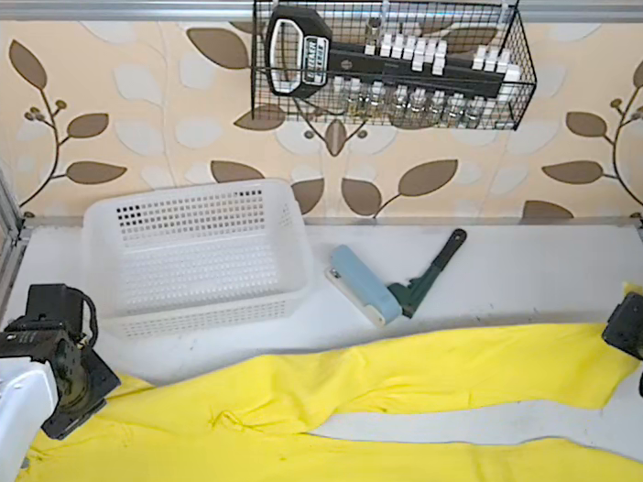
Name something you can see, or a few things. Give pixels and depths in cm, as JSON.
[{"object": "white plastic basket", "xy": [168, 257], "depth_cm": 118.0}, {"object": "green pipe wrench", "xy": [411, 293], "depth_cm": 111.5}, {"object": "black socket set rail", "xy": [302, 55], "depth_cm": 86.5}]
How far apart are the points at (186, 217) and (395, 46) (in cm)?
48.1
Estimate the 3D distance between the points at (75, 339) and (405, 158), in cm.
66.6
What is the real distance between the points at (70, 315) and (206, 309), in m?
0.307
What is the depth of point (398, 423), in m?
0.959
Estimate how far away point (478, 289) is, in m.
1.136
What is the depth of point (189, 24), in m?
0.972
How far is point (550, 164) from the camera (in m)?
1.167
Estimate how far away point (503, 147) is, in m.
1.140
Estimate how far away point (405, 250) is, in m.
1.189
